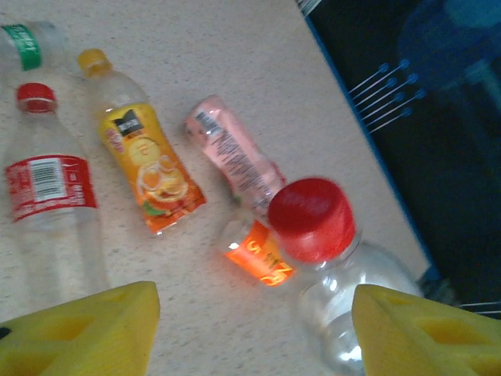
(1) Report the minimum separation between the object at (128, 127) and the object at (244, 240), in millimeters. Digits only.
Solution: 45
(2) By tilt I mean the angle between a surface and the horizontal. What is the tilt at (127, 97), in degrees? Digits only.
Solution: 23
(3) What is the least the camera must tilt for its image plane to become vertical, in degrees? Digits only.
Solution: 48
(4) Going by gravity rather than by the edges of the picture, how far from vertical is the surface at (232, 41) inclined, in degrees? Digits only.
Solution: 90
